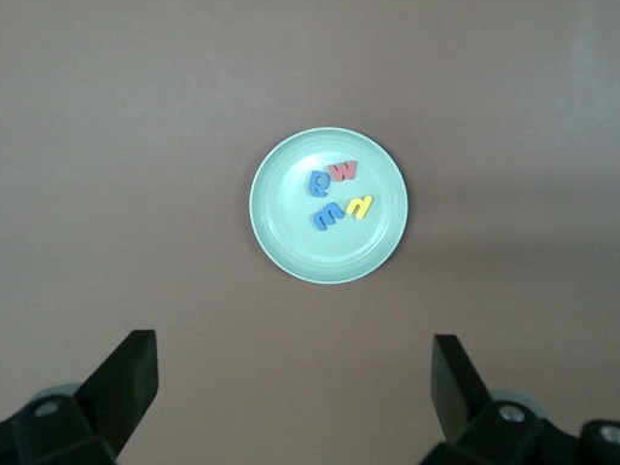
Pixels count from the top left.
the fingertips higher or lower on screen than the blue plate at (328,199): Lower.
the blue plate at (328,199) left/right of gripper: Right.
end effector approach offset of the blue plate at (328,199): 448 millimeters.
